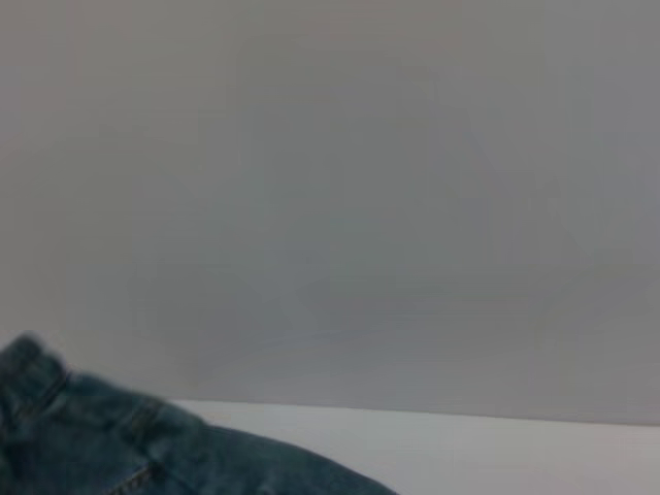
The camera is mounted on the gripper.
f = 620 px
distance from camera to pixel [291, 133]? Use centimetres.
34.2 centimetres.
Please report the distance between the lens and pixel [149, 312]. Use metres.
0.472 metres.
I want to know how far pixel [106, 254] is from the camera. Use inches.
18.1 inches.
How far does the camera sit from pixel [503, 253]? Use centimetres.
32.4 centimetres.
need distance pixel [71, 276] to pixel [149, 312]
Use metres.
0.073 metres.
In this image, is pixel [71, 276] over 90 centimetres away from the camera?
No.
